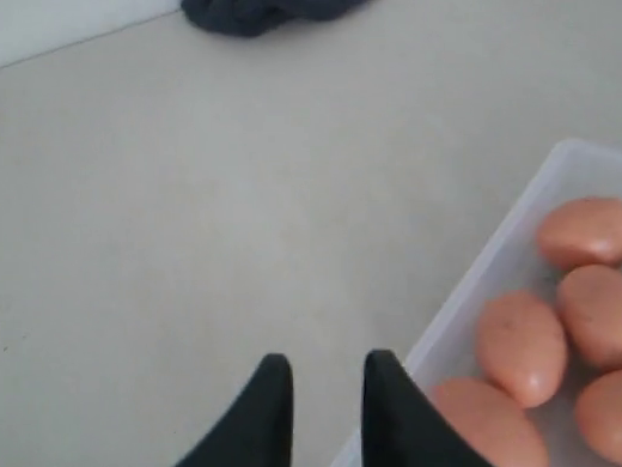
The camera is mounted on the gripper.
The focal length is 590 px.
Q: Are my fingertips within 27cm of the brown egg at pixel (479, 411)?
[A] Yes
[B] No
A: [A] Yes
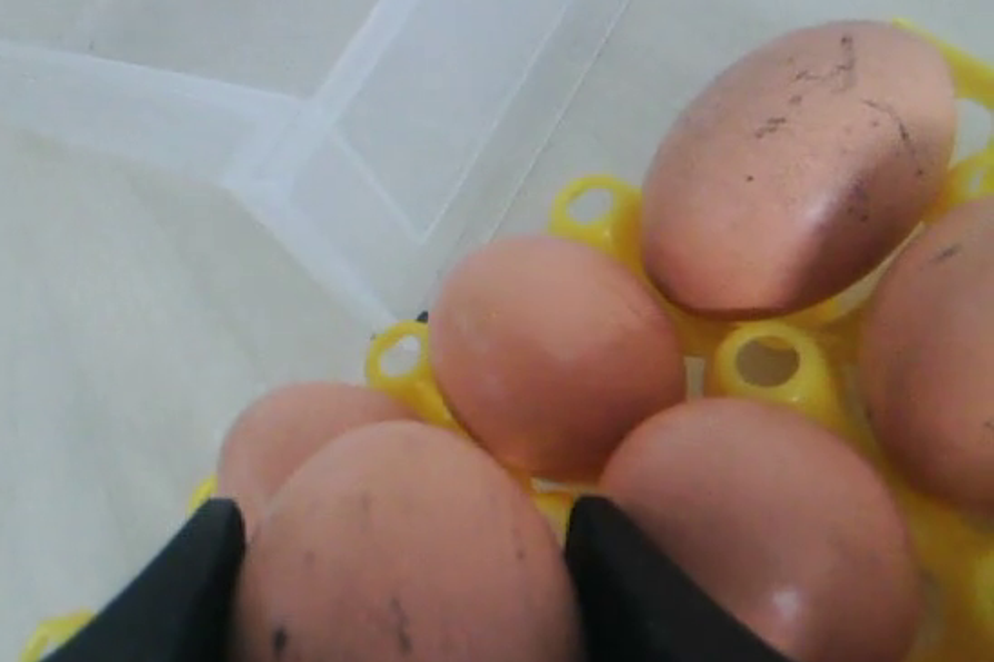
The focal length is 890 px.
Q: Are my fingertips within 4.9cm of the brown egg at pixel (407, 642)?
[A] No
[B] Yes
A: [B] Yes
